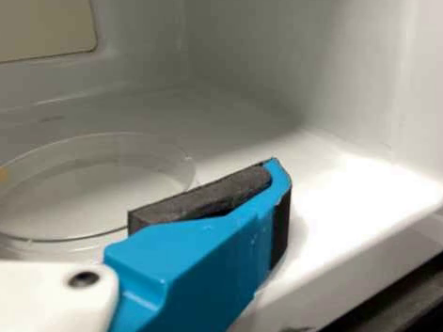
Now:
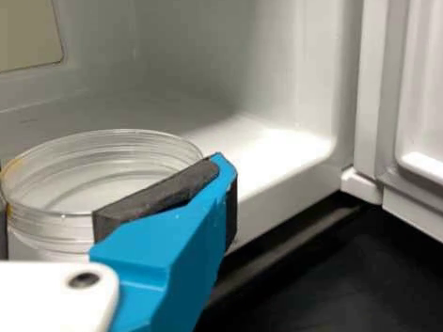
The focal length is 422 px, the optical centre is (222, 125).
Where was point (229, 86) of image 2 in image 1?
[295, 92]
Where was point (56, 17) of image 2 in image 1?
out of view
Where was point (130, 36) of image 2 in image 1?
[174, 25]
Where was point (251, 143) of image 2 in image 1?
[325, 174]
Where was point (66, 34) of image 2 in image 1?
[100, 19]
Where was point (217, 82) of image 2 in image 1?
[278, 86]
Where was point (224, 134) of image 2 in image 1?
[286, 156]
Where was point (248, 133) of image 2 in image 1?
[319, 157]
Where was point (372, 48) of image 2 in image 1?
out of view
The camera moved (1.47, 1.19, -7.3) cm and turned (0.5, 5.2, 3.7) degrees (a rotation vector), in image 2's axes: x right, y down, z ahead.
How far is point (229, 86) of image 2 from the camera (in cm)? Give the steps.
In image 1: (295, 92)
Lens distortion: small
Corrected for the turn = (295, 92) rotated by (-0.5, -5.2, -3.7) degrees = (254, 93)
Shift in x = 254 - 229 = 25 px
Pixels from centre = 254 - 222 = 32 px
Depth = (focal length * move right - pixels from centre * move ahead) / shift = (422 * 1.47 - 32 * (-7.3)) / 25 = (620.34 - (-233.6)) / 25 = 853.94 / 25 = 34.2 cm
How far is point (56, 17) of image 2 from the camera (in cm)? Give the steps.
In image 1: out of view, so can't triangulate
Estimated depth ≈ 41.9 cm
